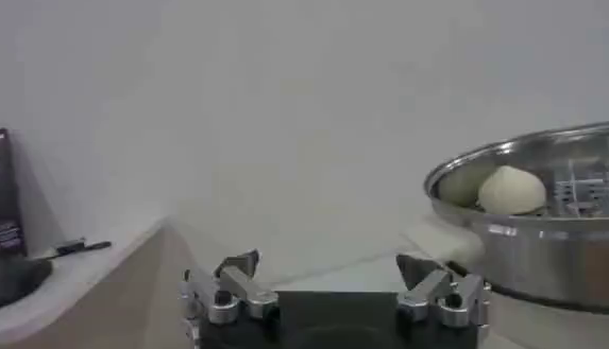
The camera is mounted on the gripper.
Q: Which lies at the greater depth: the spot at pixel 469,15 or the spot at pixel 554,157?
A: The spot at pixel 469,15
Q: If you measured from the camera, would the spot at pixel 590,303 or the spot at pixel 164,86 be closer?
A: The spot at pixel 590,303
Q: Where along the depth axis is the spot at pixel 283,188, counting from the camera? [cm]
A: Roughly 70.7 centimeters
Q: Estimate the distance from the camera to the spot at pixel 35,317. [cm]
A: Roughly 39.9 centimeters
Q: depth of the spot at pixel 551,142
[cm]
A: Roughly 45.0 centimeters
